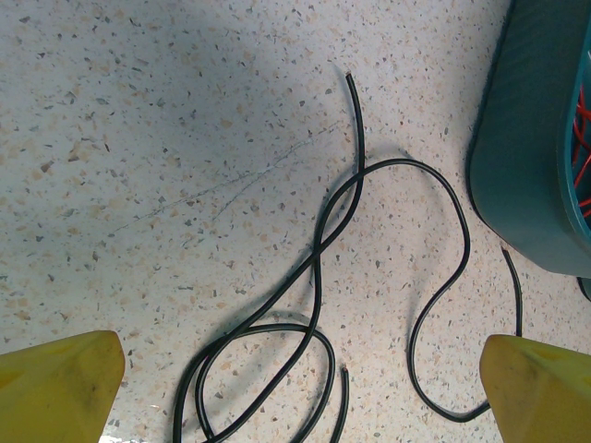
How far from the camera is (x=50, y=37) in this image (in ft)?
0.416

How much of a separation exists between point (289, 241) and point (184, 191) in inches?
2.12

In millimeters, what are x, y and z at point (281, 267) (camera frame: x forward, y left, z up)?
(169, 7, -22)

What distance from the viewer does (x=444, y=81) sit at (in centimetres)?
23.7

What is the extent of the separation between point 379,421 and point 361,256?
9.1cm

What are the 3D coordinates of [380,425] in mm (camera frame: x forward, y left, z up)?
(195, -47, -112)

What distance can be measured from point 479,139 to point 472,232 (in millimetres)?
62

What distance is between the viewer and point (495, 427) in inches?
9.71

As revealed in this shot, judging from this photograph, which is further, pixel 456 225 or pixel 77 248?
pixel 456 225

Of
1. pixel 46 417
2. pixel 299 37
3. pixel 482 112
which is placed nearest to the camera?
pixel 46 417

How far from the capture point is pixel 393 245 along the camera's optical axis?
20.6 cm

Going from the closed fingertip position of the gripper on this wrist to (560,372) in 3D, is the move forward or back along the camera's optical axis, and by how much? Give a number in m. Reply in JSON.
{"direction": "back", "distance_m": 0.024}

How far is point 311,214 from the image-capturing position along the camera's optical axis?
7.06 inches

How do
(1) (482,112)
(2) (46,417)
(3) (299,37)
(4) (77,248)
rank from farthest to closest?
(1) (482,112), (3) (299,37), (4) (77,248), (2) (46,417)

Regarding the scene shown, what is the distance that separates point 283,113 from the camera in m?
0.174

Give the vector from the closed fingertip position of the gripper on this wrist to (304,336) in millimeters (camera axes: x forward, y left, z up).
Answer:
(69, -3, -18)

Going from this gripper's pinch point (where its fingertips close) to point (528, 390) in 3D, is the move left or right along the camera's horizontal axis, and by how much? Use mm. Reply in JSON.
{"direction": "right", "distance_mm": 48}

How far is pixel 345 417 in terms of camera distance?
181mm

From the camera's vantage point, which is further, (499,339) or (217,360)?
(217,360)

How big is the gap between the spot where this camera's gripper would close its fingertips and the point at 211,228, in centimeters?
7.7

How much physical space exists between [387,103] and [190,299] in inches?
6.01

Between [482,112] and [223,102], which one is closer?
[223,102]

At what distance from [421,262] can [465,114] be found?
111 millimetres

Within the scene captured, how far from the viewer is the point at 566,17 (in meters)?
0.216

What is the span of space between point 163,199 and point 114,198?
18 mm

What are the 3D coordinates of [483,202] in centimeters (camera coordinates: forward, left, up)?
(23.1, -12.2, 1.2)
